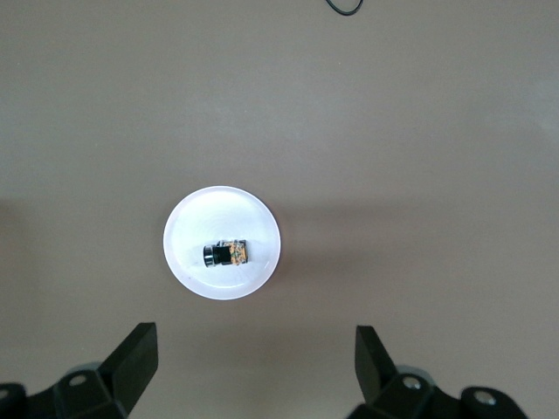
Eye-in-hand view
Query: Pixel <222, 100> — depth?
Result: 51.8 cm.
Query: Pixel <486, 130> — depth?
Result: 52.7 cm.
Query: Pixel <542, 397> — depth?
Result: 59.5 cm.
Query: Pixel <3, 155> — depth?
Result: 52.8 cm.
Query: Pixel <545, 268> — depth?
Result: 56.0 cm.
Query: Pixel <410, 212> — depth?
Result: 54.6 cm.
